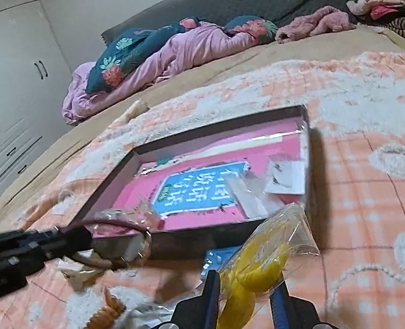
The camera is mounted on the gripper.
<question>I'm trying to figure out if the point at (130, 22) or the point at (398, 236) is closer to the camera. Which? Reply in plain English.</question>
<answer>Pretty sure it's the point at (398, 236).</answer>
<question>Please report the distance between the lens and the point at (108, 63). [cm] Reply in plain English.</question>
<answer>It's about 153.4 centimetres away.</answer>
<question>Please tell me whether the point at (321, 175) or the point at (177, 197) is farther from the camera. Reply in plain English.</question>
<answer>The point at (177, 197) is deeper.</answer>
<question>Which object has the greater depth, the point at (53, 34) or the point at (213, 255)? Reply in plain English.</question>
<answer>The point at (53, 34) is more distant.</answer>
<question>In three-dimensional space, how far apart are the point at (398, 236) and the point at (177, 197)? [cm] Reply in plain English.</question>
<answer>They're about 25.1 centimetres apart.</answer>
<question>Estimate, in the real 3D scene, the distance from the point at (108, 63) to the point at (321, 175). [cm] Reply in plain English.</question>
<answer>~160.4 centimetres</answer>
